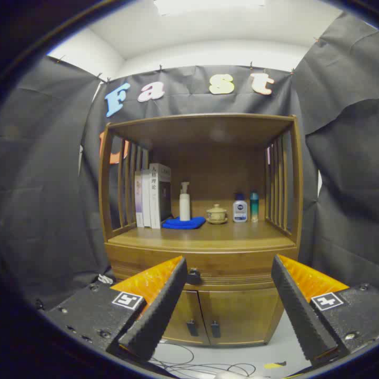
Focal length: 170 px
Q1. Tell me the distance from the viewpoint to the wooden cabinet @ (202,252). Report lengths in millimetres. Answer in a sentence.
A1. From the viewpoint of this photo, the wooden cabinet @ (202,252) is 389 mm away.

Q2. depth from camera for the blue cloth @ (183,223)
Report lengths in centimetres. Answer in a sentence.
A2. The camera sees the blue cloth @ (183,223) at a depth of 63.3 cm.

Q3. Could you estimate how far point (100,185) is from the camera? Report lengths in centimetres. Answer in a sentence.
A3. Measured from the camera, point (100,185) is 47.3 cm away.

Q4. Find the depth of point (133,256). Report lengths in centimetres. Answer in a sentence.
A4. The depth of point (133,256) is 43.0 cm.

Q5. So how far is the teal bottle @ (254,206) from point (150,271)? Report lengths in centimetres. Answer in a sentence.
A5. A string stretched from the teal bottle @ (254,206) to point (150,271) would measure 65.6 cm.

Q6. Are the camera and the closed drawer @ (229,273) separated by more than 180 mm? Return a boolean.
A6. true

